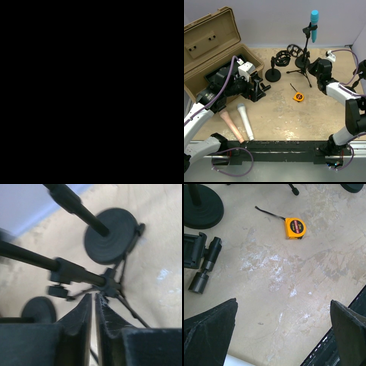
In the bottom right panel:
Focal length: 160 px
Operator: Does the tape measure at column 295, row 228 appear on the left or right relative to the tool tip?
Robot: Right.
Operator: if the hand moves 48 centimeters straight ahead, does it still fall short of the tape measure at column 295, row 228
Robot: No.
